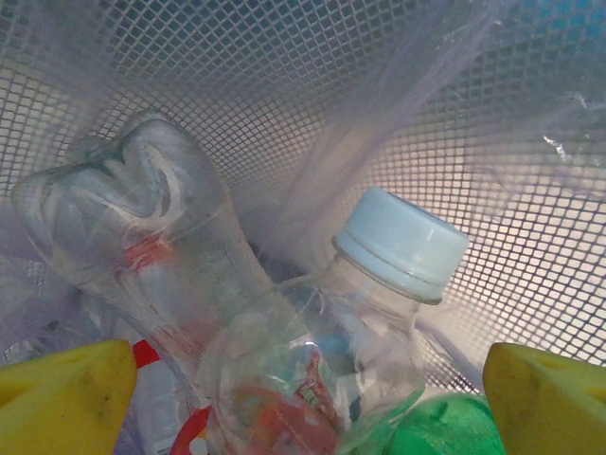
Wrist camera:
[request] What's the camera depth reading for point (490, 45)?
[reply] Its depth is about 0.271 m.
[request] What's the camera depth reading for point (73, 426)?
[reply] Its depth is about 0.071 m.
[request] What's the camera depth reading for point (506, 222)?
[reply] Its depth is about 0.362 m.
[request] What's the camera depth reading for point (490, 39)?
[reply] Its depth is about 0.266 m.
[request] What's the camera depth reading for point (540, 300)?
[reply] Its depth is about 0.345 m.
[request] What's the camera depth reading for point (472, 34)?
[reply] Its depth is about 0.263 m.
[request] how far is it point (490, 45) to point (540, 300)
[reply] It's about 0.233 m.
